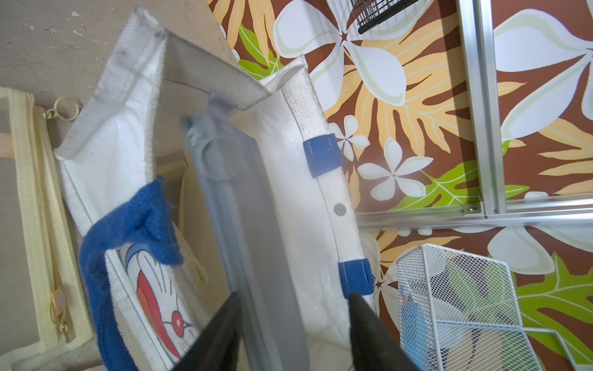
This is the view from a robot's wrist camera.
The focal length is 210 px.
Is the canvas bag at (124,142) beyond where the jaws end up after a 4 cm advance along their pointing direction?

yes

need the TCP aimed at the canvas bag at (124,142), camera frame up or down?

Up, in its own frame.

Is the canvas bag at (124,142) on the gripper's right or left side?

I'd say left.

